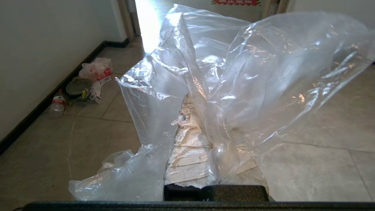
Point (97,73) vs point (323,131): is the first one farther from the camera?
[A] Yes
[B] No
[A] Yes

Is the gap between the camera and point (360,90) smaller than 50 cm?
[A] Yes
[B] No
[B] No

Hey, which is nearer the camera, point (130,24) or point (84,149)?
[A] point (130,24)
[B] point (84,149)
[B] point (84,149)

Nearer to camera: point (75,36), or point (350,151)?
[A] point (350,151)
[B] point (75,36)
[A] point (350,151)

